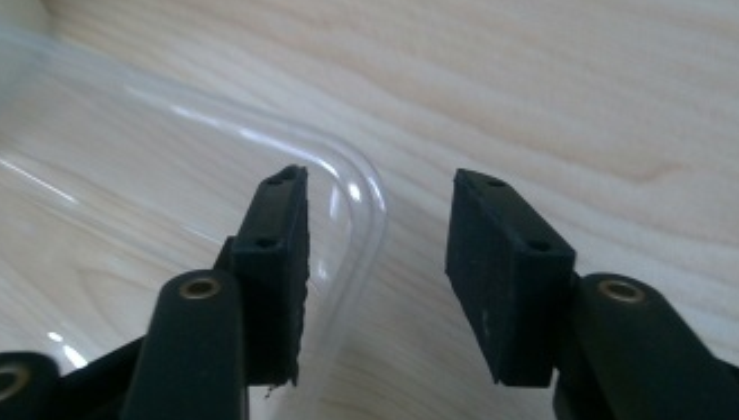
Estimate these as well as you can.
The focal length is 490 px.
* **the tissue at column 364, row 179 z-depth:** not in view
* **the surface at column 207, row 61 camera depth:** 190 mm
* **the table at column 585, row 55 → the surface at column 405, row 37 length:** 67 mm
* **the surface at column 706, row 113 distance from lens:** 175 mm
